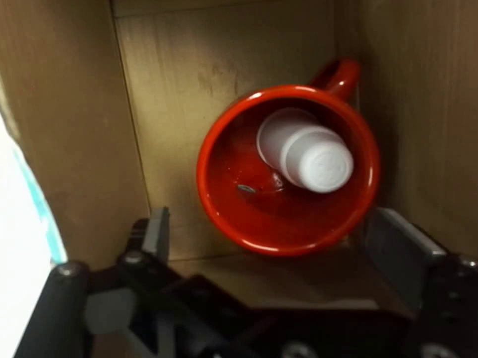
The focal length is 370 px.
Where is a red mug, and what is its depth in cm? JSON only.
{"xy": [263, 225], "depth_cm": 22.2}
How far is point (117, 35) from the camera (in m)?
0.253
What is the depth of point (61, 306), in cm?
9.1
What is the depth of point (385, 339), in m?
0.086
